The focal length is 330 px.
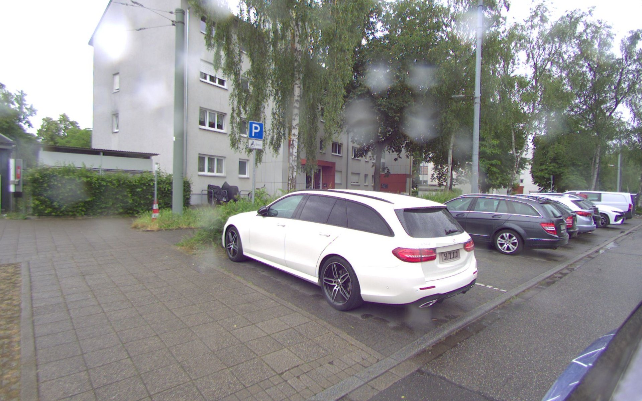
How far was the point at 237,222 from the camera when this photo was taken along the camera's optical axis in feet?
20.7

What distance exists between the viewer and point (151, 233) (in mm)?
8590

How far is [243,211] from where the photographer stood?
670 centimetres

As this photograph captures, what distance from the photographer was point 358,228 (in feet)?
13.7

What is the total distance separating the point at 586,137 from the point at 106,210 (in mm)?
34763

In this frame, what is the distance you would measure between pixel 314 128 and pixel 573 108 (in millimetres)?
27559

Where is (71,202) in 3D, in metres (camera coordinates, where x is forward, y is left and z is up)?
(11.22, 8.31, -0.18)

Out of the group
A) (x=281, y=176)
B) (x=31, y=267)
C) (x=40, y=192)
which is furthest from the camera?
(x=281, y=176)

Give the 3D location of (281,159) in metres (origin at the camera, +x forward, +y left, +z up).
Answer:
(21.83, 2.34, 2.36)

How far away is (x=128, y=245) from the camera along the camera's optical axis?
7.23 m

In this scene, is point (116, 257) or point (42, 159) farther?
point (42, 159)

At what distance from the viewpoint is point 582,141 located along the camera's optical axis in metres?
28.9

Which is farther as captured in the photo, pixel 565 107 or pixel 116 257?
pixel 565 107

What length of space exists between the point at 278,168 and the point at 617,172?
67.5 metres

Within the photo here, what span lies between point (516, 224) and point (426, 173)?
189 ft

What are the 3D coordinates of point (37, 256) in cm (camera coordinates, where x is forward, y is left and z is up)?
(599, 503, -103)

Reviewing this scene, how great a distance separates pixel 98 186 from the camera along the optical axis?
38.2 ft

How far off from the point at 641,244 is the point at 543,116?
69.8 ft

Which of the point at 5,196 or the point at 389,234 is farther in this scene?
the point at 5,196

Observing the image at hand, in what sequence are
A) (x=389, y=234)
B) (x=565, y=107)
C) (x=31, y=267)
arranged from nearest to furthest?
(x=389, y=234) → (x=31, y=267) → (x=565, y=107)

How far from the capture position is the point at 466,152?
3049cm

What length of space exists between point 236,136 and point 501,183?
48.5 m

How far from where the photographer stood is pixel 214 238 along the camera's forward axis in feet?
24.2
